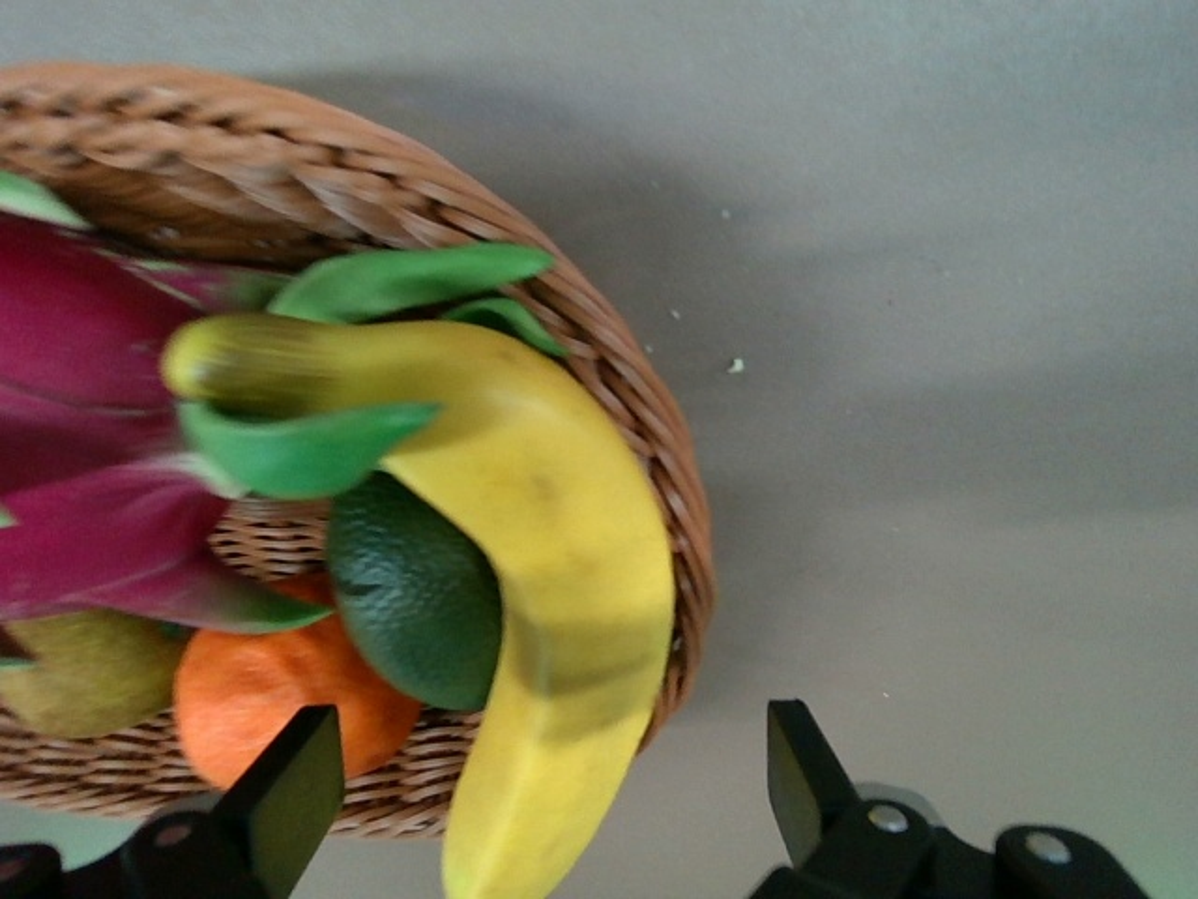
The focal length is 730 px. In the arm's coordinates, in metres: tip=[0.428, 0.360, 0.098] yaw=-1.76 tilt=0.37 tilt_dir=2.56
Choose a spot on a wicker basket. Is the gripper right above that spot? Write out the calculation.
Wicker basket: pixel (618, 354)
Where the gripper would land: (558, 707)
Gap right in the picture ≈ 0.010 m
Gap up in the picture ≈ 0.075 m
Picture right, in the arm's axes = (cos(yaw), sin(yaw)) = (cos(-1.76), sin(-1.76)) = (-0.188, -0.982)
Picture up, in the arm's axes = (-sin(yaw), cos(yaw)) = (0.982, -0.188)
Move = gap right · picture right + gap up · picture up = 0.010 · (-0.188, -0.982) + 0.075 · (0.982, -0.188) = (0.072, -0.024) m
Target = tip + move = (0.428, 0.360) + (0.072, -0.024) = (0.500, 0.336) m
Distance to move = √(0.072² + (-0.024)²) = 0.076 m
Lined up (within 0.02 m)? 0.076 ≥ 0.02, so no
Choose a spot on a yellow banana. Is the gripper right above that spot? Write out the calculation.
Yellow banana: pixel (553, 544)
Where the gripper would land: (558, 707)
Gap right in the picture ≈ 0.001 m
Gap up in the picture ≈ 0.048 m
Picture right, in the arm's axes = (cos(yaw), sin(yaw)) = (cos(-1.76), sin(-1.76)) = (-0.188, -0.982)
Picture up, in the arm's axes = (-sin(yaw), cos(yaw)) = (0.982, -0.188)
Move = gap right · picture right + gap up · picture up = 0.001 · (-0.188, -0.982) + 0.048 · (0.982, -0.188) = (0.047, -0.010) m
Target = tip + move = (0.428, 0.360) + (0.047, -0.010) = (0.475, 0.350) m
Distance to move = √(0.047² + (-0.010)²) = 0.048 m
Lined up (within 0.02 m)? 0.048 ≥ 0.02, so no
